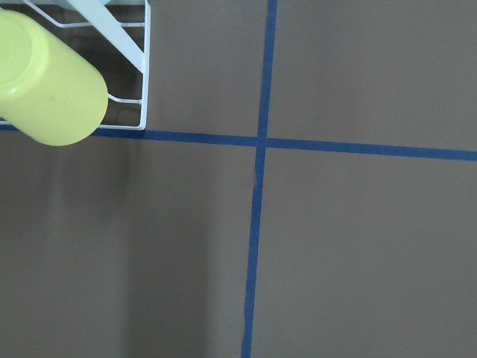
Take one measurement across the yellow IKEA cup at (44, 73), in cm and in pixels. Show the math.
True size ≈ 6.2 cm
Edge pixels: (9, 121), (66, 45)
Apparent size = √((66 − 9)² + (121 − 45)²) = 95 px
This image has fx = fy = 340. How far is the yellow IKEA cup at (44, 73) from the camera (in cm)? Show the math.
Distance = focal length × true size ÷ apparent size = 340 × 6.2 ÷ 95 = 22.2 cm
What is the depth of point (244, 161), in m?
0.35
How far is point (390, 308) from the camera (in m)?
0.35
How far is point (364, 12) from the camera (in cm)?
34.8
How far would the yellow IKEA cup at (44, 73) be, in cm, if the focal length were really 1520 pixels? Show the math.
Distance = focal length × true size ÷ apparent size = 1520 × 6.2 ÷ 95 = 99.2 cm
